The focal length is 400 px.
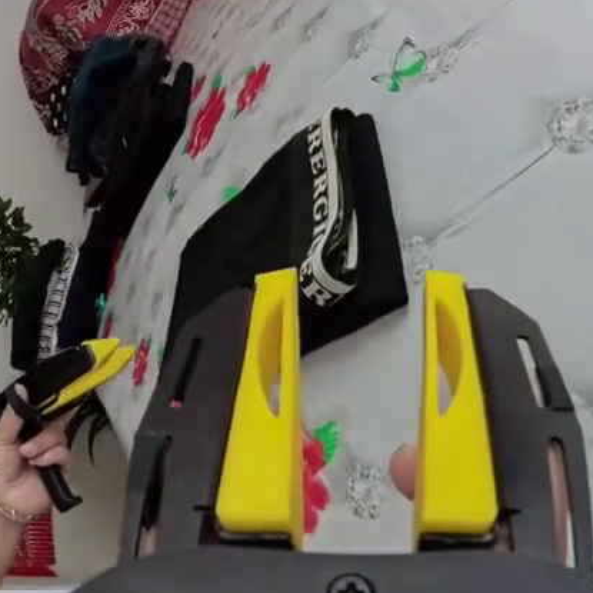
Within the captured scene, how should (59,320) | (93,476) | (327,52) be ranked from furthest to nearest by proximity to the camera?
(93,476)
(59,320)
(327,52)

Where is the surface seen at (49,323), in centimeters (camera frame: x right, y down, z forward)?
(-67.8, 7.7, 99.1)

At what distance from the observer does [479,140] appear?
0.223 meters

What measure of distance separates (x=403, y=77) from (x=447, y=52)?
44mm

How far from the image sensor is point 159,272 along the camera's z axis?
701 mm

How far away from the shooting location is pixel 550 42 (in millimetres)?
188

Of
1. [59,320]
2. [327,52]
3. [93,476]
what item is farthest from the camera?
[93,476]

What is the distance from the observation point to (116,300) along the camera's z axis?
3.158ft

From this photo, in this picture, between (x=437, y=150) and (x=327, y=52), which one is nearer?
(x=437, y=150)

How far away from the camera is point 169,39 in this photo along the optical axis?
136.5 centimetres

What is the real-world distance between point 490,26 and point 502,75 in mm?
52

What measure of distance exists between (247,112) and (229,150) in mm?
62

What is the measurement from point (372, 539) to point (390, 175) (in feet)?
0.827

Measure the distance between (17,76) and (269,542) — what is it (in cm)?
223.4

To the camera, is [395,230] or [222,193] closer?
[395,230]

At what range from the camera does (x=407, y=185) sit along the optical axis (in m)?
0.265

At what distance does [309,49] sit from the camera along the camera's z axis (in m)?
0.438

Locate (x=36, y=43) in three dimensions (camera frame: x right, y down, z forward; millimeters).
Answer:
(-1116, -1028, 1287)

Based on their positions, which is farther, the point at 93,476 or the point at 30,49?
the point at 93,476

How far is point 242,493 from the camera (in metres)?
0.066

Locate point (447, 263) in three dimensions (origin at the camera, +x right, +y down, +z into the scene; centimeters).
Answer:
(9.0, -1.9, 22.6)

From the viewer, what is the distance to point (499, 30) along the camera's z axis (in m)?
0.221
